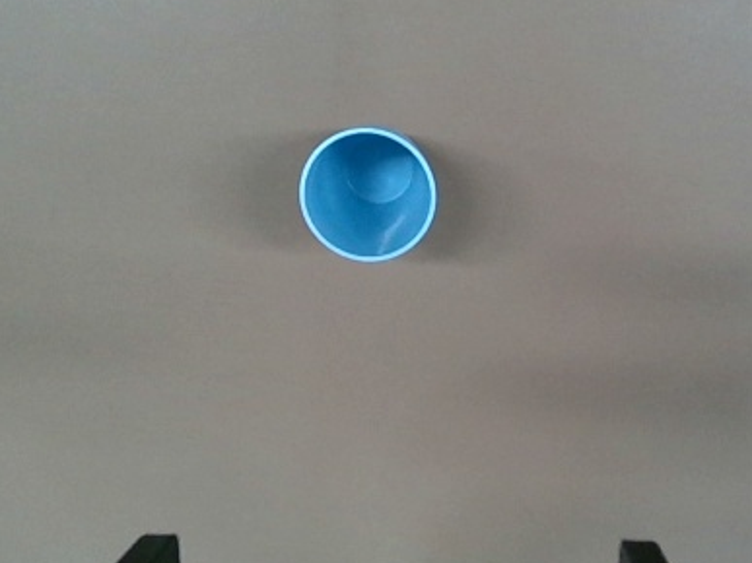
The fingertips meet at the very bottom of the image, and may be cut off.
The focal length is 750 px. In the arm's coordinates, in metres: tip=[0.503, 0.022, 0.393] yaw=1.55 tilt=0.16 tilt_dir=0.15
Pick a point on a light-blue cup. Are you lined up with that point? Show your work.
Light-blue cup: at (366, 183)
Spot straight below the gripper: (419, 220)
Offset right in the image ≈ -0.037 m
Offset up in the image ≈ 0.027 m
Image right, in the arm's axes = (cos(yaw), sin(yaw)) = (cos(1.55), sin(1.55)) = (0.021, 1.000)
Image up, in the arm's axes = (-sin(yaw), cos(yaw)) = (-1.000, 0.021)
Move = offset right × image right + offset up × image up = -0.037 × (0.021, 1.000) + 0.027 × (-1.000, 0.021) = (-0.028, -0.036) m
Target = tip + move = (0.503, 0.022) + (-0.028, -0.036) = (0.475, -0.014) m
Distance to move = √((-0.028)² + (-0.036)²) = 0.046 m
Lined up (within 0.02 m)? 0.046 ≥ 0.02, so no
